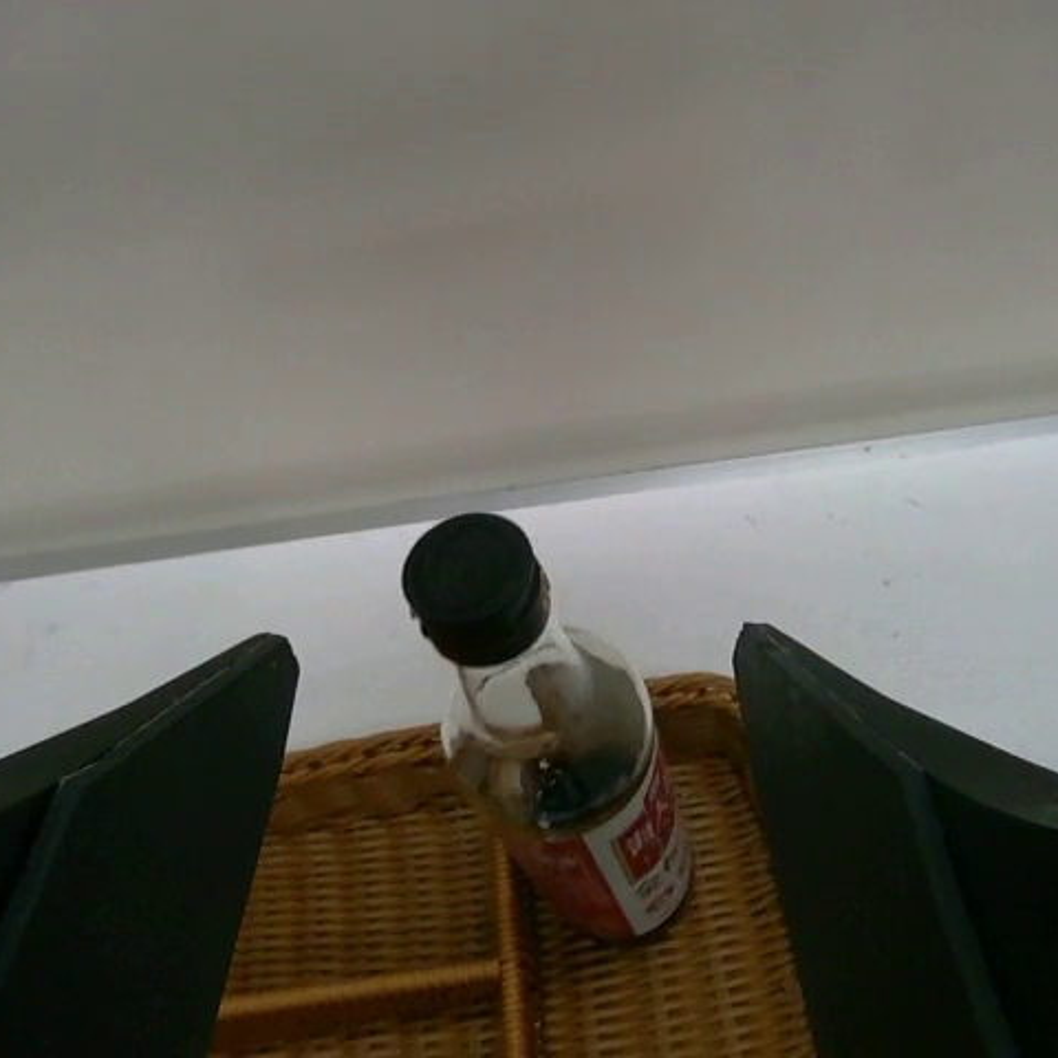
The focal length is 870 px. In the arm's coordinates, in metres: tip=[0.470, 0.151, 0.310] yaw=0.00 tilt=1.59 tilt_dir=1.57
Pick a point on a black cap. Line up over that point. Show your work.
Black cap: pixel (472, 578)
Going straight down, the gripper lands at: (689, 1013)
Offset right in the image ≈ -0.016 m
Offset up in the image ≈ 0.037 m
Image right, in the arm's axes = (cos(yaw), sin(yaw)) = (cos(0.00), sin(0.00)) = (1.000, 0.000)
Image up, in the arm's axes = (-sin(yaw), cos(yaw)) = (0.000, 1.000)
Move = offset right * image right + offset up * image up = -0.016 * (1.000, 0.000) + 0.037 * (0.000, 1.000) = (-0.016, 0.037) m
New position = tip + move = (0.470, 0.151) + (-0.016, 0.037) = (0.454, 0.188) m
Distance to move = sqrt((-0.016)^2 + 0.037^2) = 0.040 m
Lined up before the move (within 0.02 m)? 0.040 >= 0.02, so no
